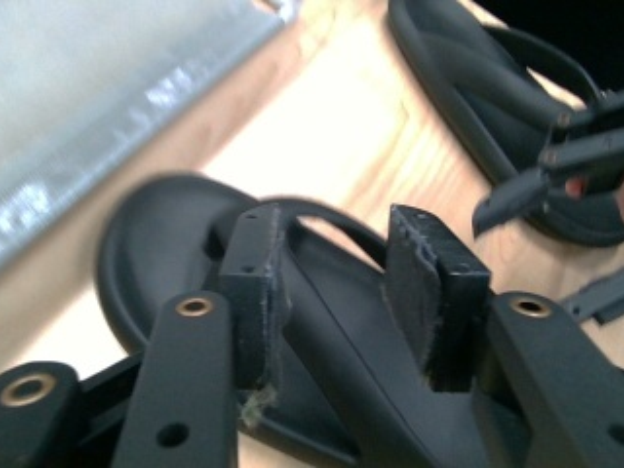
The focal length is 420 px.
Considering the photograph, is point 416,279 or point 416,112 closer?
point 416,279

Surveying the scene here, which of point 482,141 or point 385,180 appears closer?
point 385,180

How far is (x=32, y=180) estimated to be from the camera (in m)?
0.225

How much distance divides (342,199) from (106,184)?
14.9 centimetres

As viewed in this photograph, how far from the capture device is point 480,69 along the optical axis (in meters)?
0.322

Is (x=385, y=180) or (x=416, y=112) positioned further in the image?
(x=416, y=112)

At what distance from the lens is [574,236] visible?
0.322m

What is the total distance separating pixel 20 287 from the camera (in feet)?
0.670

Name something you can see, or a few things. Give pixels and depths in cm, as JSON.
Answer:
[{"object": "sandal", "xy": [201, 254], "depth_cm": 22.3}]

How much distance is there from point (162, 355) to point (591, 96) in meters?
0.401

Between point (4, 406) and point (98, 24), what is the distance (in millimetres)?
307

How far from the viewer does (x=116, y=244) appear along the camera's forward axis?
20.9 centimetres

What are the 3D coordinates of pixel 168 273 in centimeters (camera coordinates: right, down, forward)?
(-7.3, 2.0, 21.3)

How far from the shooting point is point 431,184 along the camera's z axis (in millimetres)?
321

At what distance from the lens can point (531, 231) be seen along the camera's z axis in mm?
333

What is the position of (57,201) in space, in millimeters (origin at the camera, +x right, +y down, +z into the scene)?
(-139, -18, 223)

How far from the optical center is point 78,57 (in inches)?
10.58

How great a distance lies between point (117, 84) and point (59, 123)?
47 mm
